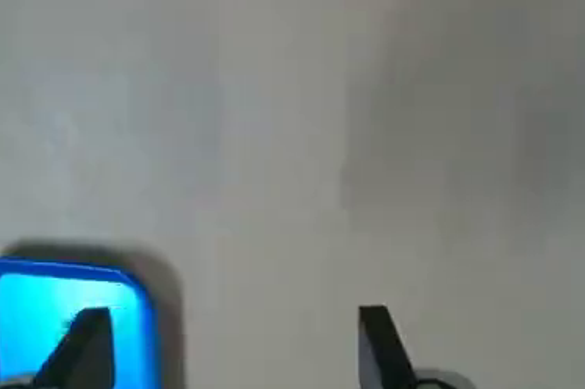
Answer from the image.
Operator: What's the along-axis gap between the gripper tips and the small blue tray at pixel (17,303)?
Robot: 0.103 metres.
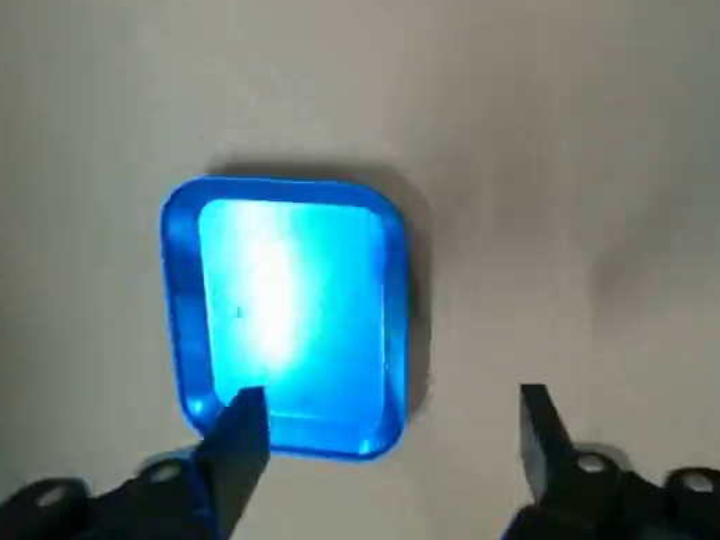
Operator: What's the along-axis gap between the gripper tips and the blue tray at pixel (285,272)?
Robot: 0.052 metres.
